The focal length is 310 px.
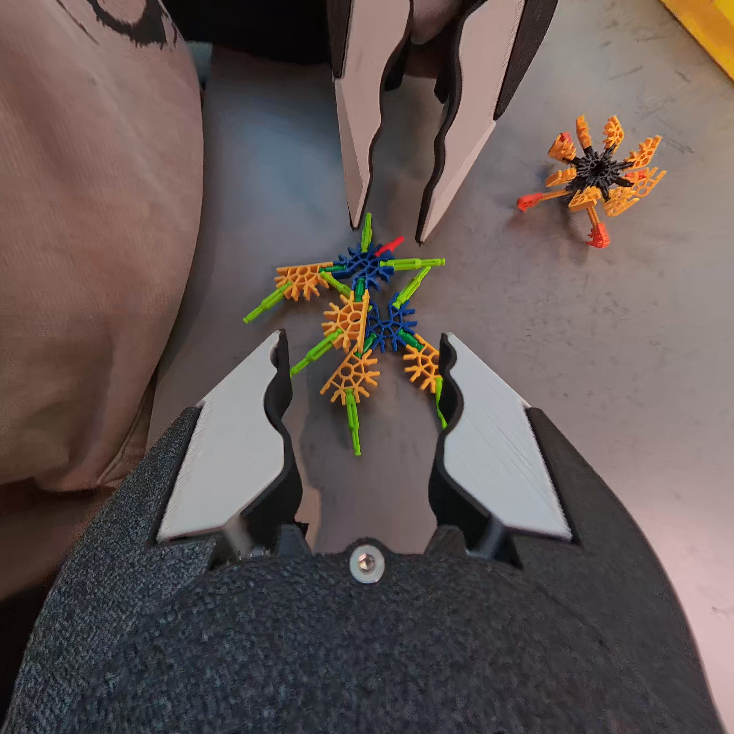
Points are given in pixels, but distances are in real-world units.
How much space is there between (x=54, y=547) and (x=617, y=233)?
40.4 cm

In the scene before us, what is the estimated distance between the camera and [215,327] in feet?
0.646

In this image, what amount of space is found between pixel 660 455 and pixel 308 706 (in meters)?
0.215

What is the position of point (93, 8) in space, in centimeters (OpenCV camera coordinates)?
(-13.4, -17.5, 15.0)

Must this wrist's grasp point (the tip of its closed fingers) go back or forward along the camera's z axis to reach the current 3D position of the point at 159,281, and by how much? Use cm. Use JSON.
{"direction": "forward", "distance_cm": 2.0}

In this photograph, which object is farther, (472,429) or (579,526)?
(472,429)

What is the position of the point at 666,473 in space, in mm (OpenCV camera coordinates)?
(164, 58, 168)

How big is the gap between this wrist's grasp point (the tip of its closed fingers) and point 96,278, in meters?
0.139

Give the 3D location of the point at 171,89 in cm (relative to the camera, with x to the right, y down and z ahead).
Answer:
(-11.8, -16.8, 18.6)

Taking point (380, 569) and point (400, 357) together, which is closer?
point (380, 569)

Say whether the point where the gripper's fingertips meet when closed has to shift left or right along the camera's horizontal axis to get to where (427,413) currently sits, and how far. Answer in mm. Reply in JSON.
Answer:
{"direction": "right", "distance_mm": 36}

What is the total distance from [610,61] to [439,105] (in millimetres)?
129

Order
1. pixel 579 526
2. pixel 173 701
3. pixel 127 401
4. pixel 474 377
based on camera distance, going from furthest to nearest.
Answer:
pixel 127 401 > pixel 474 377 > pixel 579 526 > pixel 173 701

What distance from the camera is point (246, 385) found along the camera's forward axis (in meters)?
0.100

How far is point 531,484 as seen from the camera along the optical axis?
70 mm

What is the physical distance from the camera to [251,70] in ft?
0.779

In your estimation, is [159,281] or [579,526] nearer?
[579,526]

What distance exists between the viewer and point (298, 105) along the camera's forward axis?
229mm

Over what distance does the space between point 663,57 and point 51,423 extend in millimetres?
453

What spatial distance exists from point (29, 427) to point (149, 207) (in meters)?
0.121

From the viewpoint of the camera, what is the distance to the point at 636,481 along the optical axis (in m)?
0.168

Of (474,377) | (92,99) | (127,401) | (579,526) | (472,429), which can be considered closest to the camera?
(579,526)

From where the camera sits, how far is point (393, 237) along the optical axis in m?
0.204

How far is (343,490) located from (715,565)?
196 mm

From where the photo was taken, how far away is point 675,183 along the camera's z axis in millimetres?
202

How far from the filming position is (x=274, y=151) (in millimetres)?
222

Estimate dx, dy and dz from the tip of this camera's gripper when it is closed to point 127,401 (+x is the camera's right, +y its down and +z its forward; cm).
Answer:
(-13.9, 3.5, 2.6)
